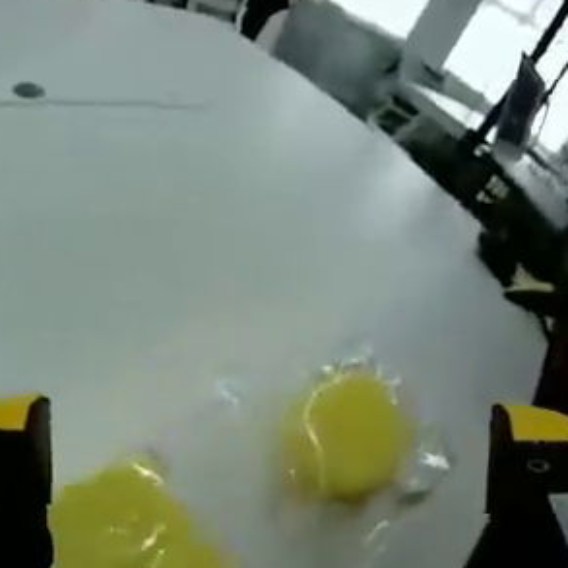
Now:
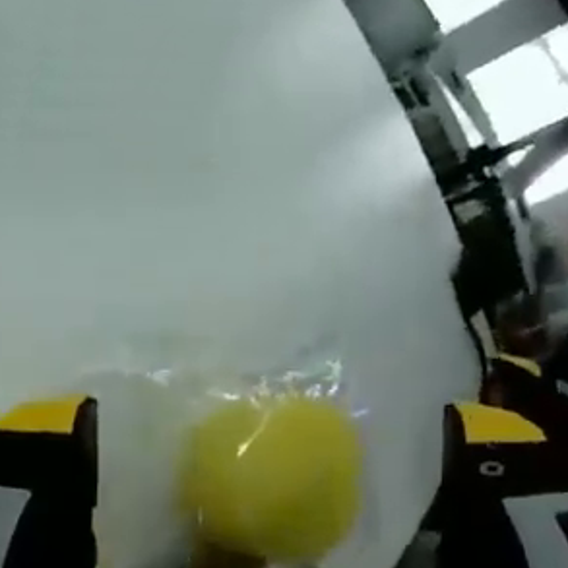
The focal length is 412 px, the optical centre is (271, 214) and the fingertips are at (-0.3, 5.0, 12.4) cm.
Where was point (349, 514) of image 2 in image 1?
[410, 457]
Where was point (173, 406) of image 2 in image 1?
[247, 412]
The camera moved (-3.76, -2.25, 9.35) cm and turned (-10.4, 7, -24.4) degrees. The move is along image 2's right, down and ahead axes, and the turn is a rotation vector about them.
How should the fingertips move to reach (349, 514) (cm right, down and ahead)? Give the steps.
In image 1: (410, 457)
Lens distortion: too large to triangulate
Depth by eye ≈ 14.3 cm
Right of the camera ≈ 3.4 cm
Down from the camera ≈ 13.2 cm
Offset = (right, down, depth) - fingertips = (3.4, 13.2, 14.3) - (-0.3, 5.0, 12.4) = (3.7, 8.2, 1.9) cm
If I closed now, would that point be between the fingertips? no
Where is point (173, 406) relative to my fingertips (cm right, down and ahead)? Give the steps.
In image 1: (247, 412)
Lens distortion: large, but it mostly cancels out here
With the camera's turn undone = (247, 412) rotated by (10.4, -7, 24.4) degrees = (138, 296)
Parallax in y = 296 - 406 = -110 px
Pixels from centre = 296 - 214 = 82 px
Depth = (focal length * move down - pixels from centre * move ahead) / parallax = (412 * (-2.25) - 82 * 9.35) / (-110) = (-927 - 766.7) / (-110) = -1693.7 / (-110) = 15.4 cm
Right of the camera ≈ -4.1 cm
Down from the camera ≈ 7.9 cm
Offset = (right, down, depth) - fingertips = (-4.1, 7.9, 15.4) - (-0.3, 5.0, 12.4) = (-3.8, 2.9, 3.0) cm
If I closed now, would that point be between the fingertips? no
